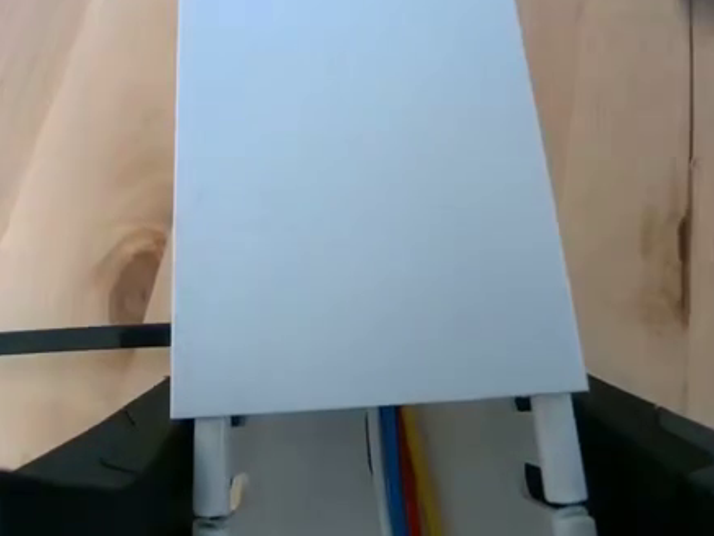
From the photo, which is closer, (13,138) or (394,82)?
(394,82)

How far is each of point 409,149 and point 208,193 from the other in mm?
31

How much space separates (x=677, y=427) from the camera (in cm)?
7.1

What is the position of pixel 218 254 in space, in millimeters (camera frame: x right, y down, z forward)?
(-20, -2, 75)

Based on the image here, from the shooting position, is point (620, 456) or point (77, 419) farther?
point (77, 419)

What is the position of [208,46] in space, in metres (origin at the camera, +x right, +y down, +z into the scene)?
(-0.024, -0.036, 0.084)

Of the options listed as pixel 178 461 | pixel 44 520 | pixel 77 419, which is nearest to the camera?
pixel 44 520

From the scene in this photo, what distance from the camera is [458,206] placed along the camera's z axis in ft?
0.256

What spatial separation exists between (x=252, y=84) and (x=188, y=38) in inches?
0.54

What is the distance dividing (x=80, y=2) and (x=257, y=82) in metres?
0.114

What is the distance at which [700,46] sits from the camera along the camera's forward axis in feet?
0.485

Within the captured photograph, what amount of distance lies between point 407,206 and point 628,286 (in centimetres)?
8.2

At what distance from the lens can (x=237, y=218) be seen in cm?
7.7

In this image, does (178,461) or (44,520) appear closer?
(44,520)

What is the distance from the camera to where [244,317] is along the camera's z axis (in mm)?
73

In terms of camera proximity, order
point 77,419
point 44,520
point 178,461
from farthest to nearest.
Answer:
point 77,419, point 178,461, point 44,520

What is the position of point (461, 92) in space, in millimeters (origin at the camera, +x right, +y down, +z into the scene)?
(16, -27, 83)

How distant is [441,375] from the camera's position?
0.072m

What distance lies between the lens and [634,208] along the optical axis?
0.138 metres

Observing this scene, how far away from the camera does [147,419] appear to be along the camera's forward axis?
68mm

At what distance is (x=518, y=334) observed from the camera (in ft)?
0.242

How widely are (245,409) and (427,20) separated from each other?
0.067m

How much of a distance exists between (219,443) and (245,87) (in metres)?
0.054
